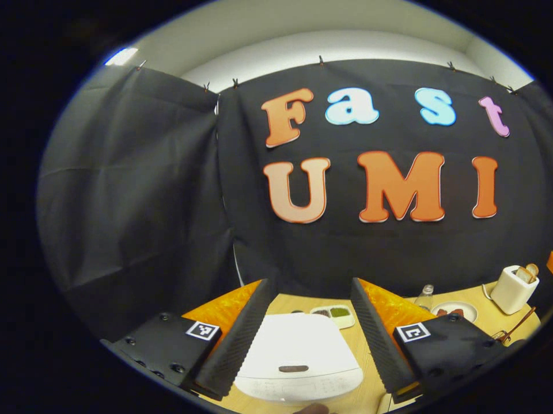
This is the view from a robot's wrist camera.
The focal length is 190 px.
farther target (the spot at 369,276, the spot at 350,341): the spot at 369,276
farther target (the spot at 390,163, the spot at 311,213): the spot at 311,213
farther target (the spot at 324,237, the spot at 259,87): the spot at 259,87
